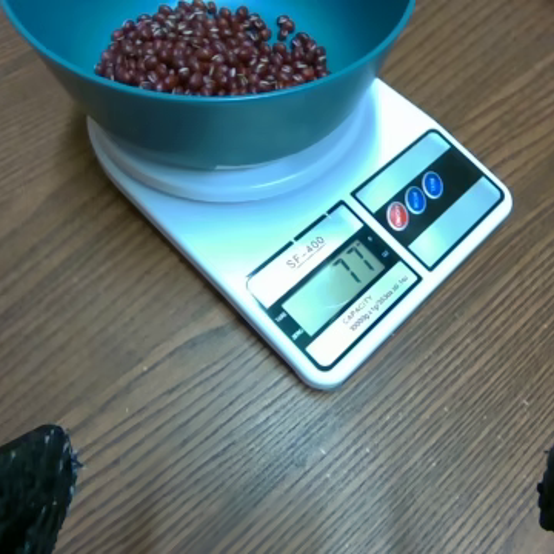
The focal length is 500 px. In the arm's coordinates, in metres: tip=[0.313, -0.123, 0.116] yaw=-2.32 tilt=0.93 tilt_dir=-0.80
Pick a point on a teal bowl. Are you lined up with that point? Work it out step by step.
Teal bowl: pixel (199, 131)
Going straight down, the gripper lands at: (295, 498)
Error right in the picture: about -0.041 m
Error up in the picture: about 0.118 m
Picture right, in the arm's axes = (cos(yaw), sin(yaw)) = (cos(-2.32), sin(-2.32)) = (-0.681, -0.732)
Picture up, in the arm's axes = (-sin(yaw), cos(yaw)) = (0.732, -0.681)
Move = error right * picture right + error up * picture up = -0.041 * (-0.681, -0.732) + 0.118 * (0.732, -0.681) = (0.114, -0.050) m
Target = tip + move = (0.313, -0.123) + (0.114, -0.050) = (0.427, -0.173) m
Distance to move = sqrt(0.114^2 + (-0.050)^2) = 0.124 m
Lined up (within 0.02 m)? 0.124 >= 0.02, so no
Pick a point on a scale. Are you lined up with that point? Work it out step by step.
Scale: pixel (328, 233)
Going straight down, the gripper lands at: (295, 498)
Error right in the picture: about 0.012 m
Error up in the picture: about 0.116 m
Picture right, in the arm's axes = (cos(yaw), sin(yaw)) = (cos(-2.32), sin(-2.32)) = (-0.681, -0.732)
Picture up, in the arm's axes = (-sin(yaw), cos(yaw)) = (0.732, -0.681)
Move = error right * picture right + error up * picture up = 0.012 * (-0.681, -0.732) + 0.116 * (0.732, -0.681) = (0.077, -0.088) m
Target = tip + move = (0.313, -0.123) + (0.077, -0.088) = (0.390, -0.211) m
Distance to move = sqrt(0.077^2 + (-0.088)^2) = 0.117 m
Lined up (within 0.02 m)? 0.117 >= 0.02, so no
